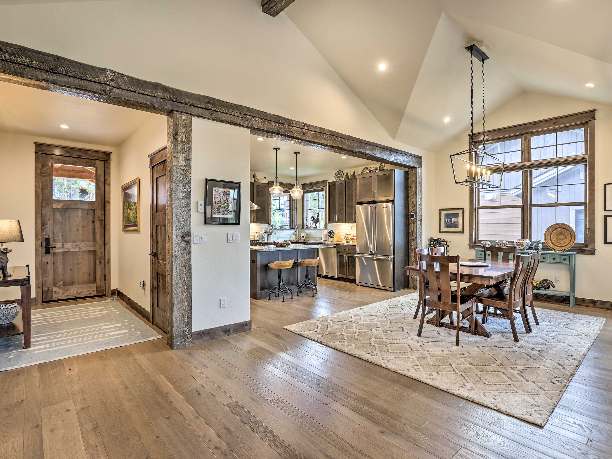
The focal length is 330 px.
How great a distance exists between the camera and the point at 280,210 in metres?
9.61

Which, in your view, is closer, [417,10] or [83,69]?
[83,69]

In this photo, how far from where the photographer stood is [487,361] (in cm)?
322

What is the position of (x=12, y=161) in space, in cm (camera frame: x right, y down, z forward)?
(-470, -108, 526)

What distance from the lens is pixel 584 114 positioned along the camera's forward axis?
5.49 m

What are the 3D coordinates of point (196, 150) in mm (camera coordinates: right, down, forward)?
(-1201, -870, 3653)

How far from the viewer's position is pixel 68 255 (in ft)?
19.3

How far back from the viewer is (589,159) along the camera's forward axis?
5.48 metres

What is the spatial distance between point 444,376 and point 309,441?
4.80 feet

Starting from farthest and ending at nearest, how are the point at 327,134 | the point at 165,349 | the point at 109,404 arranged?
the point at 327,134 > the point at 165,349 > the point at 109,404

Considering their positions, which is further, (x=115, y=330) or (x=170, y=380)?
(x=115, y=330)

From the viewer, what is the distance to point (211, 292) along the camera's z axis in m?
3.78

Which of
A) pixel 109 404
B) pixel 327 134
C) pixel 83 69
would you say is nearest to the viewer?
pixel 109 404

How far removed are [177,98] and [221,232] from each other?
1511 mm

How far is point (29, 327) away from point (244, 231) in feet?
8.11

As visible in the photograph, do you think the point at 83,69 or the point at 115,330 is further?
the point at 115,330

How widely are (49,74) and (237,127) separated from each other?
71.0 inches

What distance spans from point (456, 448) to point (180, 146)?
11.4 feet

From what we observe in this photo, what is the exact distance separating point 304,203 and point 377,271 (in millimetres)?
3648

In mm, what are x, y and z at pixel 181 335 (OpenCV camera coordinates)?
(-1328, 1131, 3548)

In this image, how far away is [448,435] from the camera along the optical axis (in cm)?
207

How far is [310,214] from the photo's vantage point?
9.71 meters

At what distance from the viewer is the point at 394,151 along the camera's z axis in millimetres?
6371
